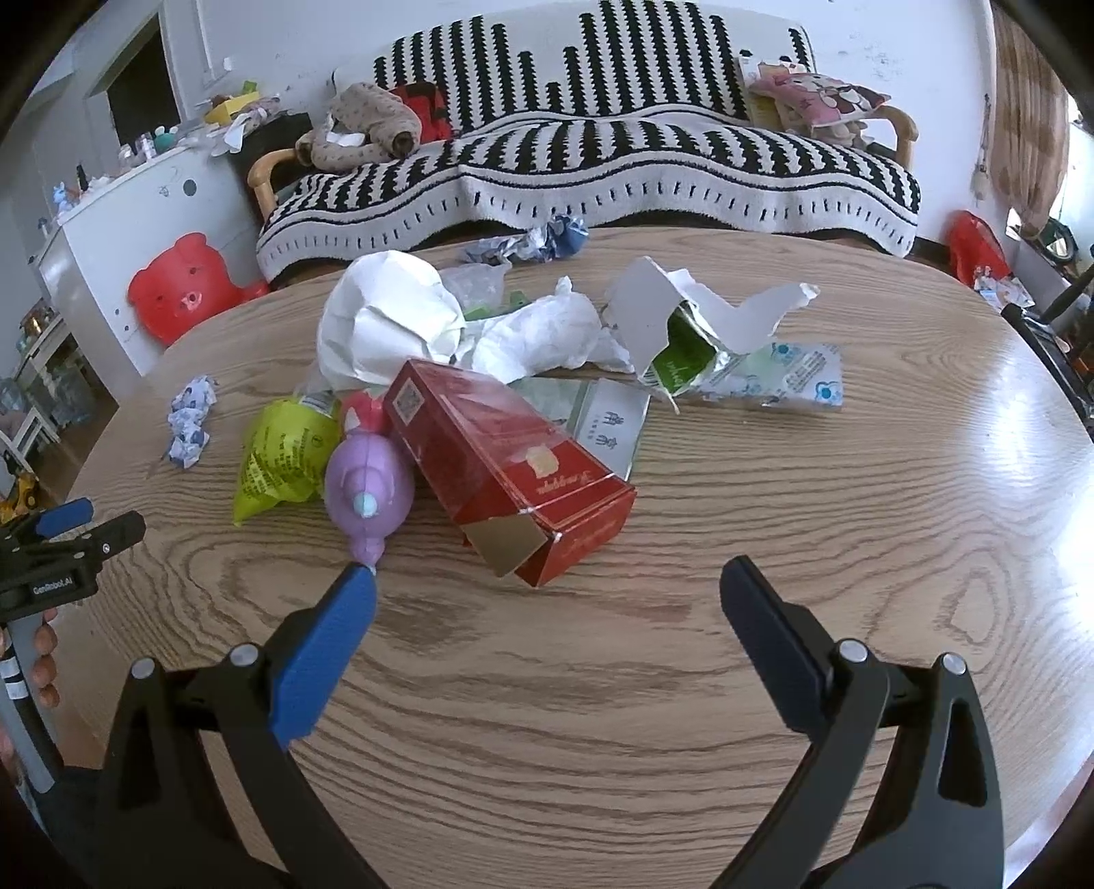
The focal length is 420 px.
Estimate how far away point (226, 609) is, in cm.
16.3
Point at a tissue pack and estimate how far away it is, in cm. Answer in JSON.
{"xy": [787, 387], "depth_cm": 18.0}
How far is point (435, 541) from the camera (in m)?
0.179
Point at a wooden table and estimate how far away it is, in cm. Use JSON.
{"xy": [548, 684], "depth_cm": 13.4}
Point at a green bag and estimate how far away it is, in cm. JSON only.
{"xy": [284, 452], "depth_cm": 17.4}
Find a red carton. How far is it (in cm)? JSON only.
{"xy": [510, 469], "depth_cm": 13.6}
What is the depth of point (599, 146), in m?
0.659
